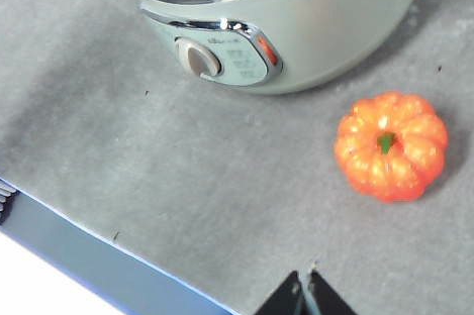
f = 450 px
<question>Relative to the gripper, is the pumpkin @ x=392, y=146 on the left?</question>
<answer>No</answer>
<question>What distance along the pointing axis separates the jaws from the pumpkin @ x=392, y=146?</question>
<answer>19.6 cm</answer>
